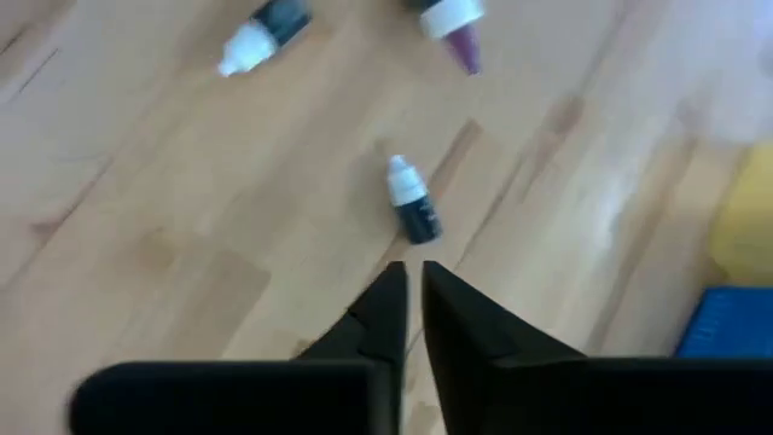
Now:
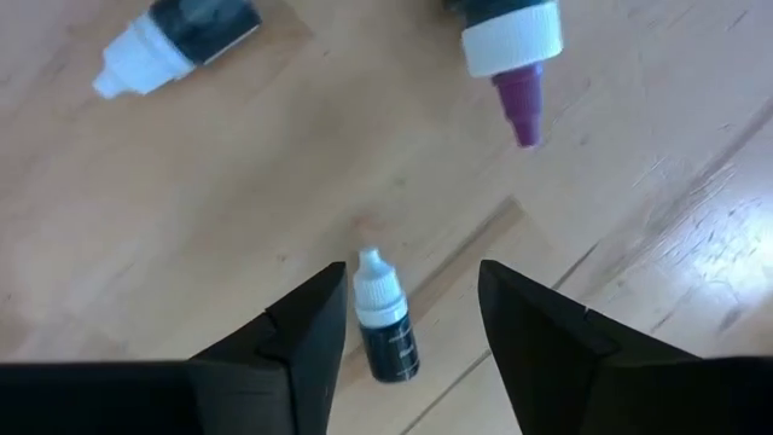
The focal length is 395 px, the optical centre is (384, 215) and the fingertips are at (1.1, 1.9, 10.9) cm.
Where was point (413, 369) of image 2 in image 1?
[439, 231]
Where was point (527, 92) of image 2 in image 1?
[468, 37]
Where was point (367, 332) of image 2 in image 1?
[404, 208]
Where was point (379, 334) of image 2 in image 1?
[412, 206]
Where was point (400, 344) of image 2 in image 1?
[428, 211]
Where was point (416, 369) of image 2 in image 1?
[440, 231]
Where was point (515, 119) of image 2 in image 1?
[463, 55]
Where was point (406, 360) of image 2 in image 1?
[432, 224]
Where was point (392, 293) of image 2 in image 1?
[415, 178]
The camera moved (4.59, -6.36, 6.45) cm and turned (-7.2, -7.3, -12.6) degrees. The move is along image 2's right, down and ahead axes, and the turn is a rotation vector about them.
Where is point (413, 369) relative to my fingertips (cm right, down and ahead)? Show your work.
Match in image 1: (439, 231)
Lens distortion: small
Without the rotation = (439, 231) rotated by (7.2, 7.3, 12.6) degrees = (492, 199)
Disparity in y = 199 - 369 = -170 px
Pixels from centre = 199 - 215 = -16 px
Depth = (focal length × move down - pixels from centre × move ahead) / disparity = (395 × (-6.36) - (-16) × 6.45) / (-170) = (-2512.2 - (-103.2)) / (-170) = -2409 / (-170) = 14.2 cm
Right of the camera = (x - centre x) × depth / focal length = (413 - 384) × 14.2 / 395 = 1.0 cm
Down from the camera = (y - centre y) × depth / focal length = (369 - 215) × 14.2 / 395 = 5.5 cm
Offset = (right, down, depth) - fingertips = (1.0, 5.5, 14.2) - (1.1, 1.9, 10.9) = (-0.1, 3.6, 3.3) cm
If I closed now, would that point be between the fingertips? no
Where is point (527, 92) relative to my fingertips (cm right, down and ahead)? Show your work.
Match in image 1: (468, 37)
Lens distortion: small
Without the rotation = (468, 37) rotated by (7.2, 7.3, 12.6) degrees = (577, -4)
Disparity in y = -4 - 92 = -96 px
Pixels from centre = -4 - 215 = -219 px
Depth = (focal length × move down - pixels from centre × move ahead) / disparity = (395 × (-6.36) - (-219) × 6.45) / (-96) = (-2512.2 - (-1412.55)) / (-96) = -1099.65 / (-96) = 11.5 cm
Right of the camera = (x - centre x) × depth / focal length = (527 - 384) × 11.5 / 395 = 4.2 cm
Down from the camera = (y - centre y) × depth / focal length = (92 - 215) × 11.5 / 395 = -3.6 cm
Offset = (right, down, depth) - fingertips = (4.2, -3.6, 11.5) - (1.1, 1.9, 10.9) = (3.1, -5.5, 0.6) cm
If I closed now, would that point be between the fingertips? no
